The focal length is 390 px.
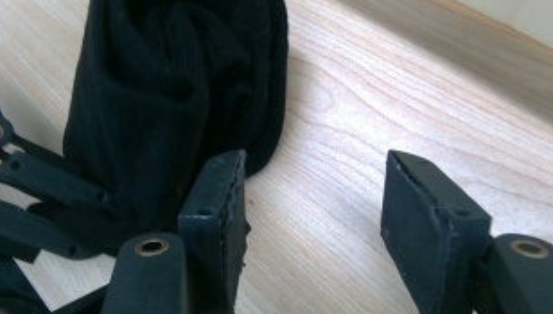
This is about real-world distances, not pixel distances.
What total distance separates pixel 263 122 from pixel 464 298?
89 mm

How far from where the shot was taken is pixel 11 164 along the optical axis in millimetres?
120

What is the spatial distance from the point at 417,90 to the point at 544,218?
0.195 ft

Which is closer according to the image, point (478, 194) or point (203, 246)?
point (203, 246)

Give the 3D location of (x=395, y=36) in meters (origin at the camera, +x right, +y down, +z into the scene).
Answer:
(0.047, -0.048, 0.154)

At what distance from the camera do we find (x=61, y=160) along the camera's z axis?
5.22 inches

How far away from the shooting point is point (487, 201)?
0.127 m

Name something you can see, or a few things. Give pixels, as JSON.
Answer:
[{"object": "sock", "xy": [180, 58]}]

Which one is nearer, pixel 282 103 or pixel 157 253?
pixel 157 253

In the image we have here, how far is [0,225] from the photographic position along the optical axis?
117 millimetres

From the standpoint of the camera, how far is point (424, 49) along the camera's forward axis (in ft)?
0.490

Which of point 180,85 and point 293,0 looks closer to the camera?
point 180,85

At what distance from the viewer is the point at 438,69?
0.145 metres

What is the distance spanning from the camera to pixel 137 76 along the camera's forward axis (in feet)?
0.399

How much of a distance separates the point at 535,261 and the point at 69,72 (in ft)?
0.660

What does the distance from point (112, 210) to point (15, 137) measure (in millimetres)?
39

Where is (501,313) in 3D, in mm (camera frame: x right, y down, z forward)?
(36, 25, 62)

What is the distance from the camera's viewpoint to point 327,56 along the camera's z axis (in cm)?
15.9
